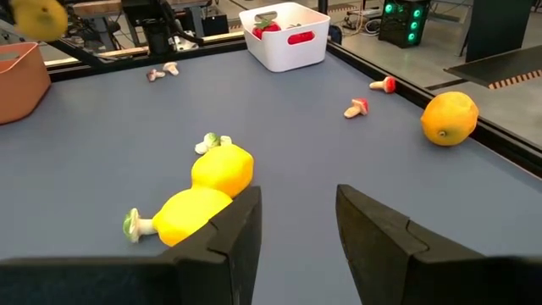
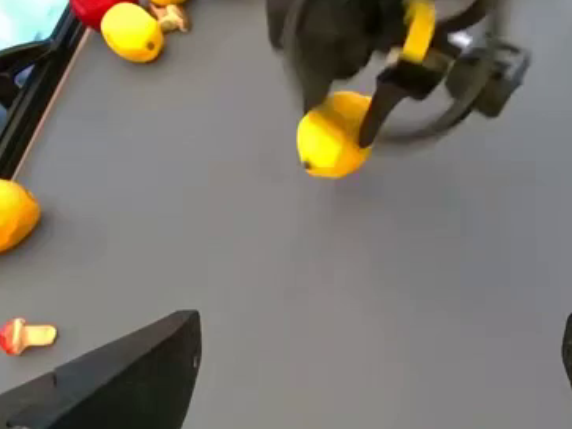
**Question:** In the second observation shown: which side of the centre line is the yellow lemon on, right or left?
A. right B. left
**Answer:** B

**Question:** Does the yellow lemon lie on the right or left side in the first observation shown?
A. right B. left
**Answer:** A

